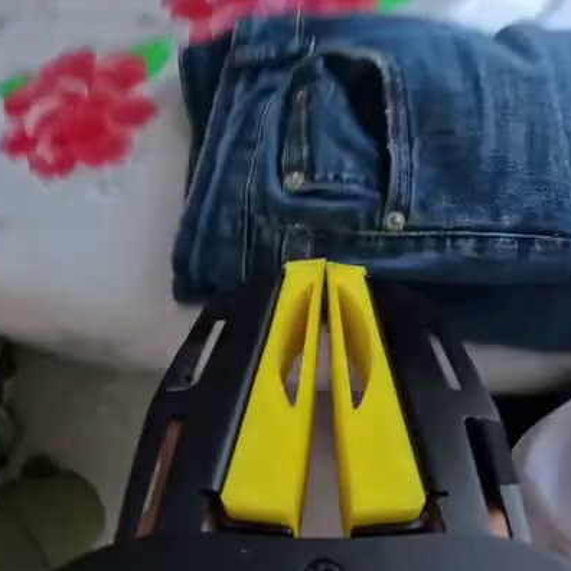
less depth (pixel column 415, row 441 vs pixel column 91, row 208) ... Pixel column 415, row 441
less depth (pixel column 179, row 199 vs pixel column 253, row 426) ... Pixel column 253, row 426
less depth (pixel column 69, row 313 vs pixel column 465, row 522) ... Pixel column 465, row 522
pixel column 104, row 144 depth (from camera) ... 27.7 centimeters
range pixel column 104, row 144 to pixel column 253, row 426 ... 27.2 centimeters
